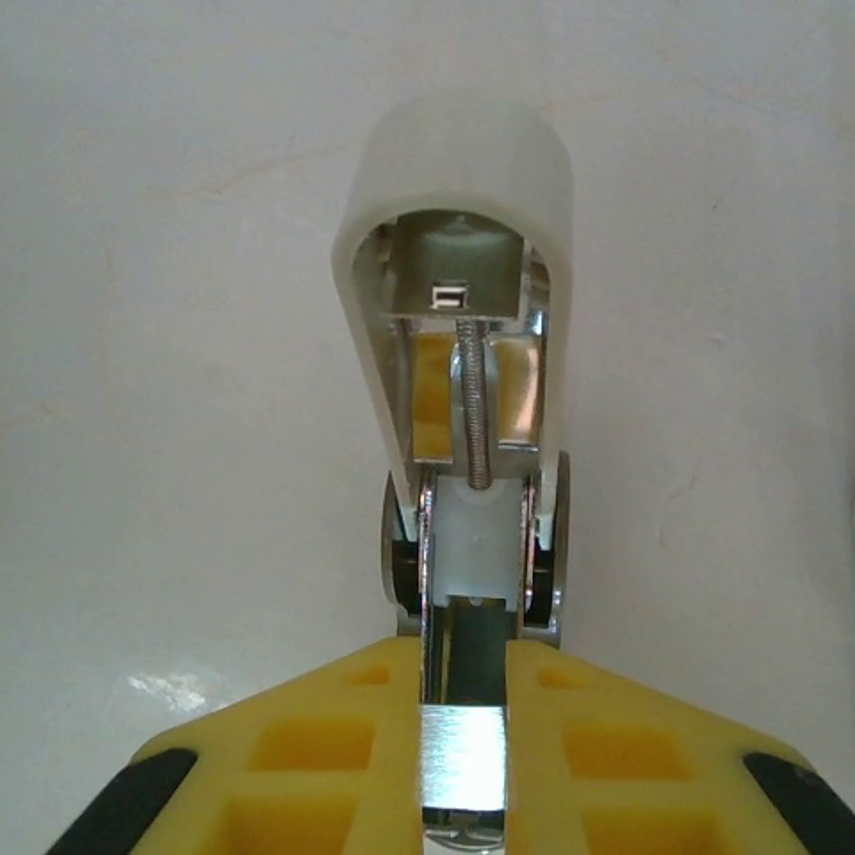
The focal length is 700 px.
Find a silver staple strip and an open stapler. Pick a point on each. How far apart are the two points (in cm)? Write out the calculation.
Silver staple strip: pixel (462, 763), depth ≈ 8.6 cm
Open stapler: pixel (455, 232), depth ≈ 6.4 cm
Gap in the image plane ≈ 5.9 cm
Depth gap = 8.6 - 6.4 = 2.2 cm
Straight-line distance = sqrt(gap in the image plane^2 + depth gap^2) = sqrt(5.9^2 + 2.2^2) = 6.3 cm
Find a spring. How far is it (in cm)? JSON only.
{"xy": [471, 401], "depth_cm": 8.2}
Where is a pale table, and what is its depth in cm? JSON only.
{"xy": [105, 357], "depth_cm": 13.4}
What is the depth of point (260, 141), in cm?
13.4
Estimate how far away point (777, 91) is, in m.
0.124
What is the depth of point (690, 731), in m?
0.068
